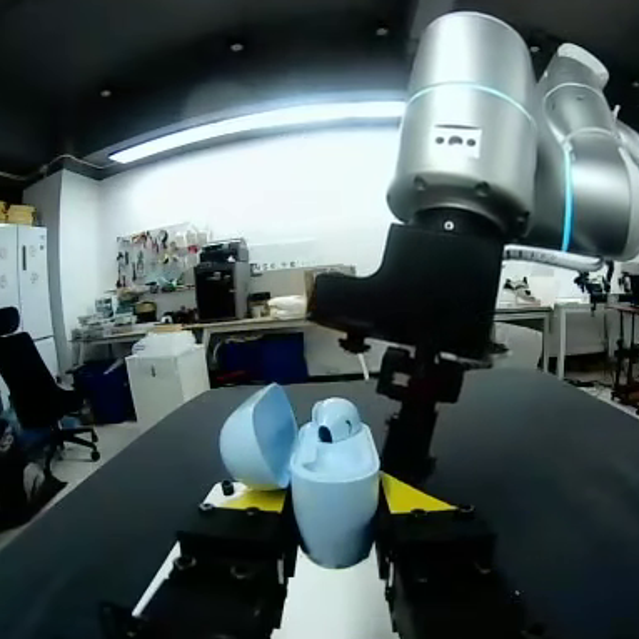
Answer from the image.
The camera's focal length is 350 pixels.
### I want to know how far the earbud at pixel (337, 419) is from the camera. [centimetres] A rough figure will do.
Depth: 10 centimetres.

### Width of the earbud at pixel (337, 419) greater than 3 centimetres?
No

